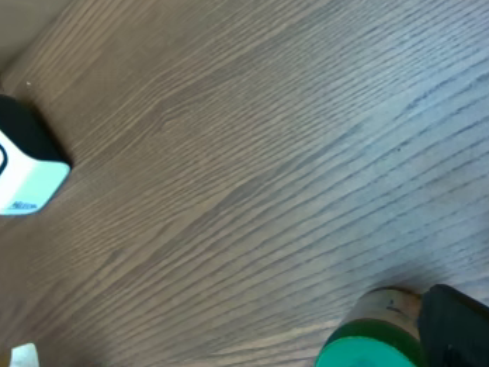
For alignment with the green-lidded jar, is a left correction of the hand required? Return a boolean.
false
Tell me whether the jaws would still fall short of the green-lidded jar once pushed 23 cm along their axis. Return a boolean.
false
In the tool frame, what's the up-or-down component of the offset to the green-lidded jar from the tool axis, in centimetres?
down by 13.8 cm
